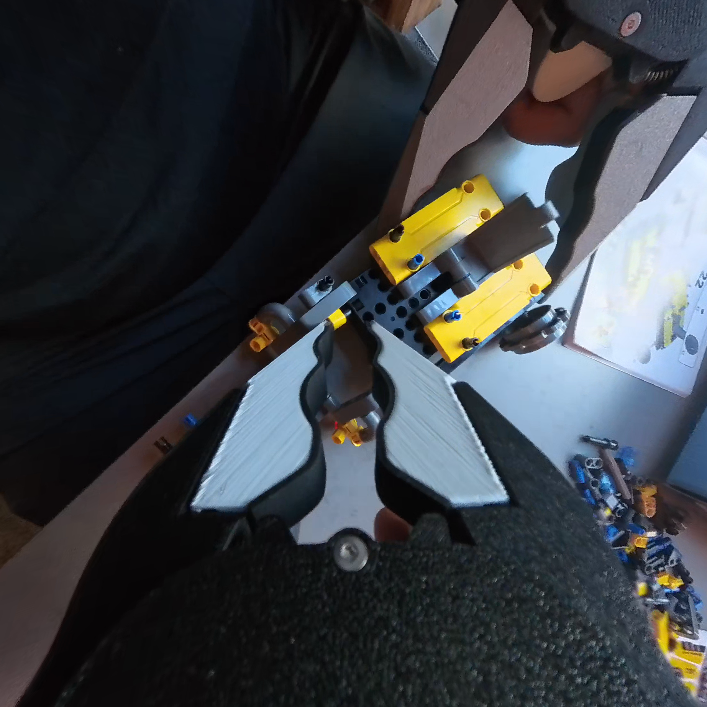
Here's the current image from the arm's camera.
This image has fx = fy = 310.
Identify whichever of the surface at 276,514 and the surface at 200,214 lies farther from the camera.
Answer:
surface at 200,214
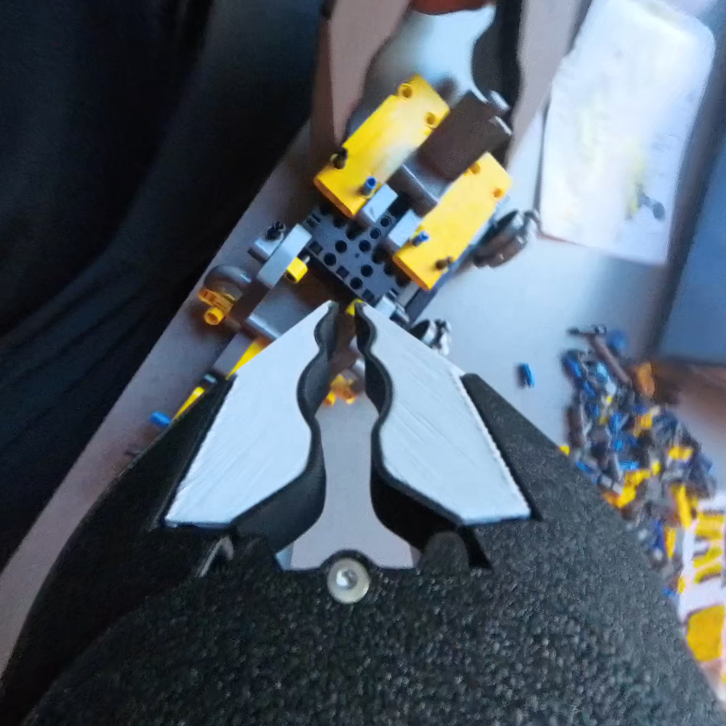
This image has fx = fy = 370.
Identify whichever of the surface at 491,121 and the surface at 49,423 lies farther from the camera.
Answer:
surface at 49,423
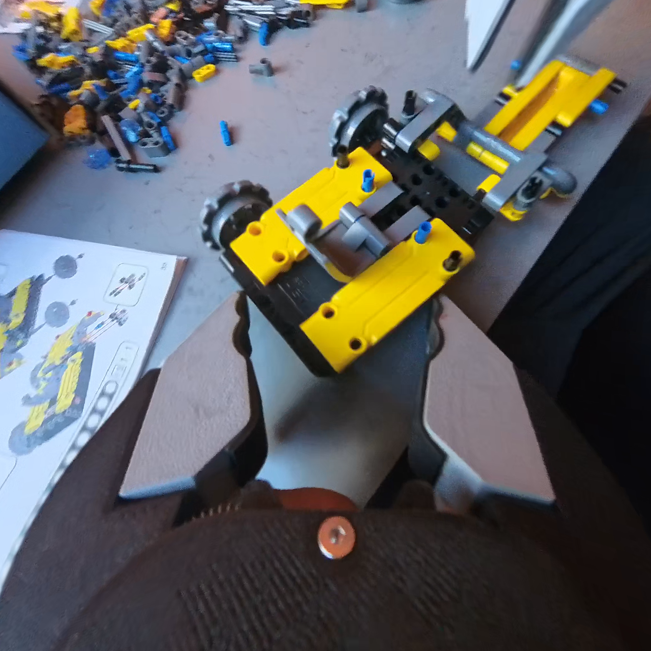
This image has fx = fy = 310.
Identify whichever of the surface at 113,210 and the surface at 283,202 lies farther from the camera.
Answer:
surface at 113,210
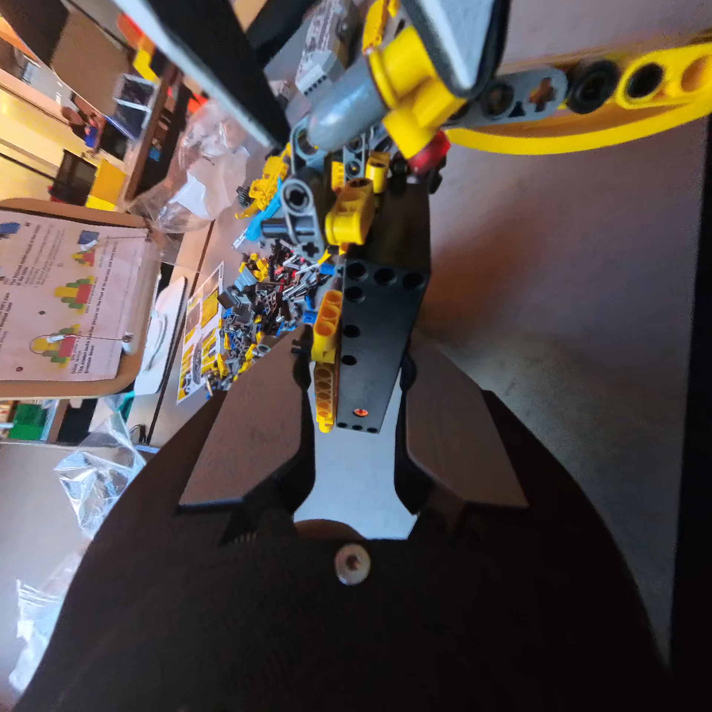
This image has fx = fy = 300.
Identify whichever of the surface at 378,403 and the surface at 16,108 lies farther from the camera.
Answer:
surface at 16,108
